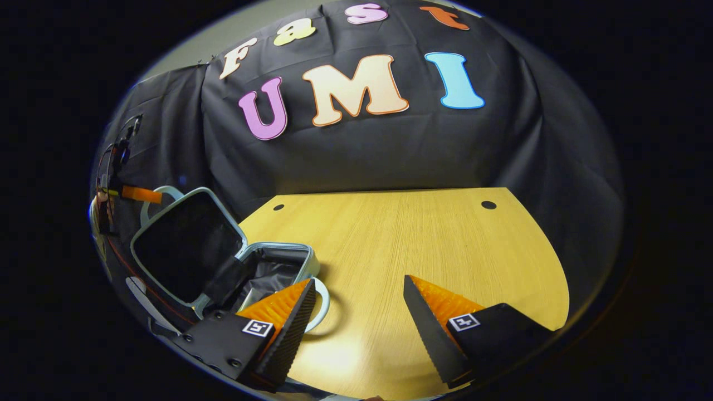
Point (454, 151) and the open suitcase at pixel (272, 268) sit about 0.752 m from each other.
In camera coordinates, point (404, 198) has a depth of 0.648 m.
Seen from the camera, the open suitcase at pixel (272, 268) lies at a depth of 0.426 m.
